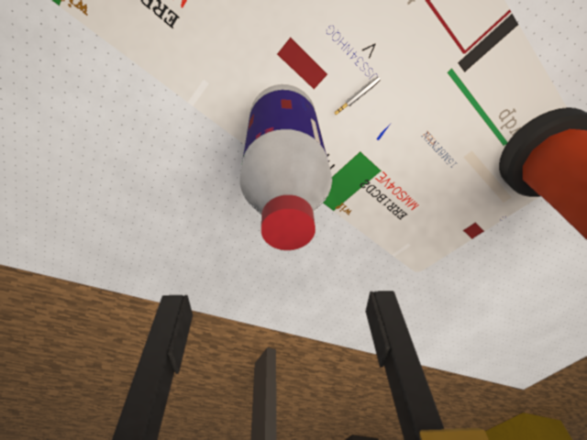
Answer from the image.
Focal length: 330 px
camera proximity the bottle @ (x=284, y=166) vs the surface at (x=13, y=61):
the bottle @ (x=284, y=166)
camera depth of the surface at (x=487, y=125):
0.319 m
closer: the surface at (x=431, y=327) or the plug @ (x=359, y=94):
the plug @ (x=359, y=94)
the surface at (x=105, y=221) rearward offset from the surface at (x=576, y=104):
0.062 m
